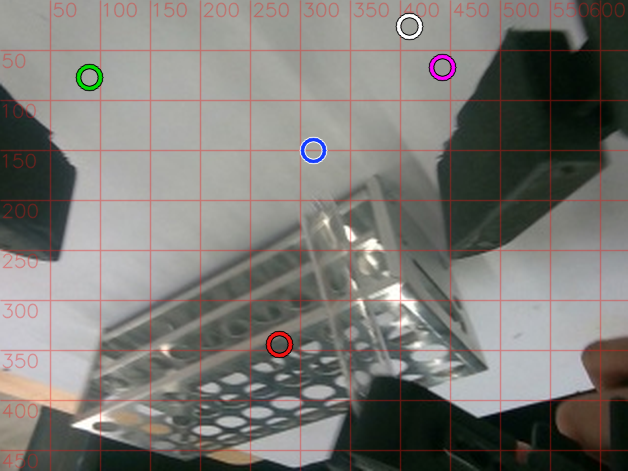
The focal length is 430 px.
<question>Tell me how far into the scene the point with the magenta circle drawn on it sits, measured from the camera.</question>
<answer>19.1 centimeters</answer>
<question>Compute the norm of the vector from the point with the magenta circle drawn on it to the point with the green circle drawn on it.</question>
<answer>15.5 centimeters</answer>
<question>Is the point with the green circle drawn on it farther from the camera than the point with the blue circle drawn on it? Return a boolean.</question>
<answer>False</answer>
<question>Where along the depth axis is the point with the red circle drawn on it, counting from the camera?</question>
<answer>21.0 centimeters</answer>
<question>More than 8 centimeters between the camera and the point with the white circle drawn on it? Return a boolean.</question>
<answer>True</answer>
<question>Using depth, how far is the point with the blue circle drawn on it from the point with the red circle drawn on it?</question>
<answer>9.9 centimeters</answer>
